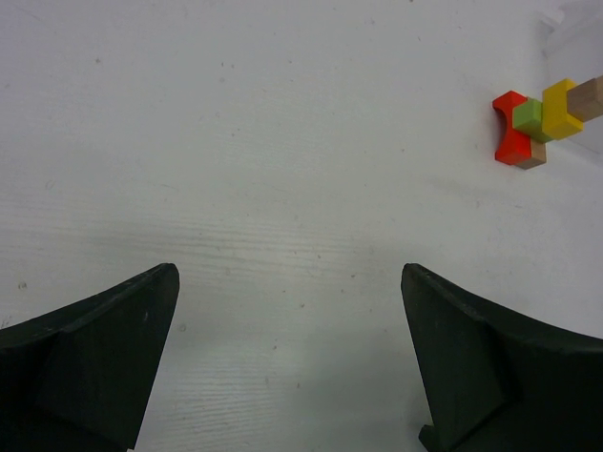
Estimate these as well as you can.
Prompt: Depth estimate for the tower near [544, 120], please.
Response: 0.374 m.

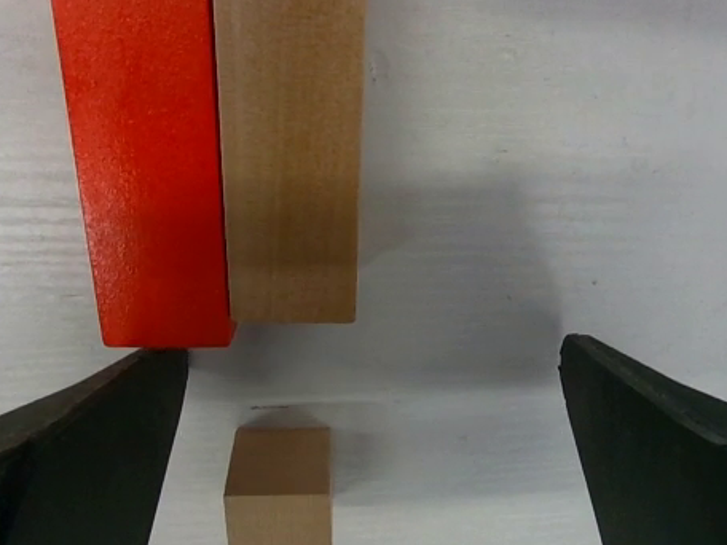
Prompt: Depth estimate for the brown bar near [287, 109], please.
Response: 0.107 m.

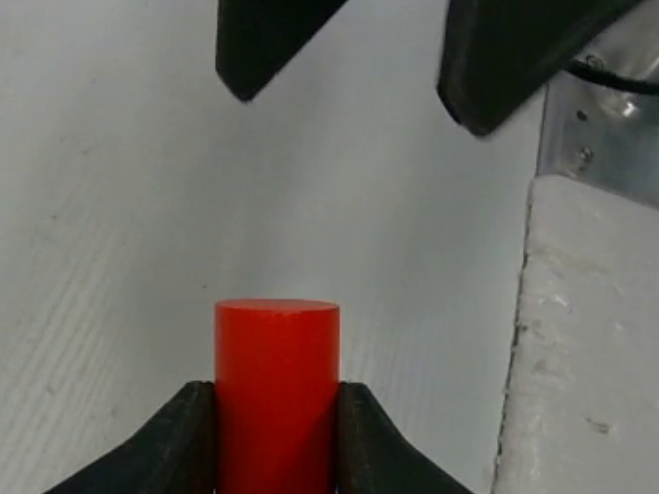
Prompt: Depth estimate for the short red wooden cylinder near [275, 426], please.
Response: 0.134 m.

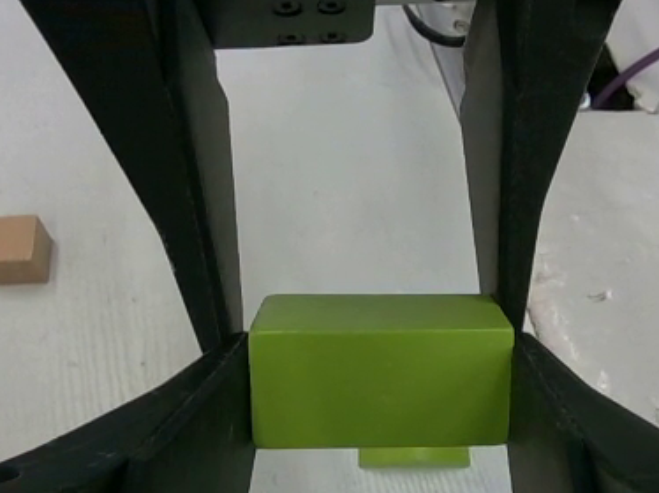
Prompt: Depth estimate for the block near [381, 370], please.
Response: 0.145 m.

